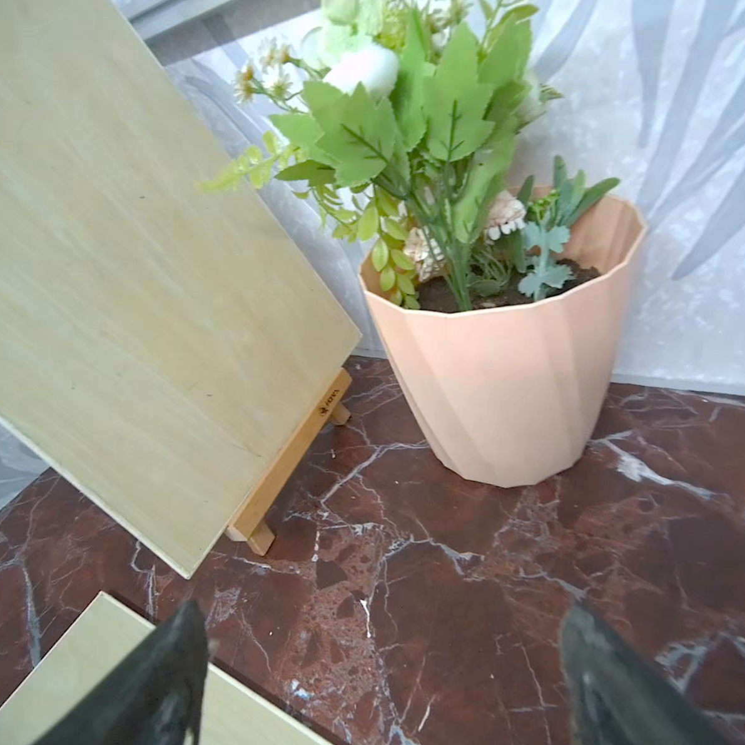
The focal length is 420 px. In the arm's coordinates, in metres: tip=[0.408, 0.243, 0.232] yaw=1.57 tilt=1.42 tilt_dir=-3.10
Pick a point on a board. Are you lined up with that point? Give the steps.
Board: at (116, 303)
Where the gripper would land if lowered straight down: below the image
Offset right in the image ~ -0.211 m
Offset up in the image ~ 0.246 m
Image right, in the arm's axes = (cos(yaw), sin(yaw)) = (cos(1.57), sin(1.57)) = (0.001, 1.000)
Image up, in the arm's axes = (-sin(yaw), cos(yaw)) = (-1.000, 0.001)
Move = offset right * image right + offset up * image up = -0.211 * (0.001, 1.000) + 0.246 * (-1.000, 0.001) = (-0.246, -0.211) m
Target = tip + move = (0.408, 0.243) + (-0.246, -0.211) = (0.162, 0.032) m
Distance to move = sqrt((-0.246)**2 + (-0.211)**2) = 0.324 m
Lined up (within 0.02 m)? 0.324 >= 0.02, so no
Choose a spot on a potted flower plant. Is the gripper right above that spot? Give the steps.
Potted flower plant: at (495, 277)
Where the gripper would land if lowered straight down: below the image
Offset right in the image ~ 0.079 m
Offset up in the image ~ 0.283 m
Image right, in the arm's axes = (cos(yaw), sin(yaw)) = (cos(1.57), sin(1.57)) = (0.001, 1.000)
Image up, in the arm's axes = (-sin(yaw), cos(yaw)) = (-1.000, 0.001)
Move = offset right * image right + offset up * image up = 0.079 * (0.001, 1.000) + 0.283 * (-1.000, 0.001) = (-0.283, 0.079) m
Target = tip + move = (0.408, 0.243) + (-0.283, 0.079) = (0.125, 0.322) m
Distance to move = sqrt((-0.283)**2 + 0.079**2) = 0.294 m
Lined up (within 0.02 m)? 0.294 >= 0.02, so no
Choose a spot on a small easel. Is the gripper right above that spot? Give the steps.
Small easel: at (249, 530)
Where the gripper would land if lowered straight down: below the image
Offset right in the image ~ -0.155 m
Offset up in the image ~ 0.165 m
Image right, in the arm's axes = (cos(yaw), sin(yaw)) = (cos(1.57), sin(1.57)) = (0.001, 1.000)
Image up, in the arm's axes = (-sin(yaw), cos(yaw)) = (-1.000, 0.001)
Move = offset right * image right + offset up * image up = -0.155 * (0.001, 1.000) + 0.165 * (-1.000, 0.001) = (-0.165, -0.155) m
Target = tip + move = (0.408, 0.243) + (-0.165, -0.155) = (0.243, 0.088) m
Distance to move = sqrt((-0.165)**2 + (-0.155)**2) = 0.226 m
Lined up (within 0.02 m)? 0.226 >= 0.02, so no
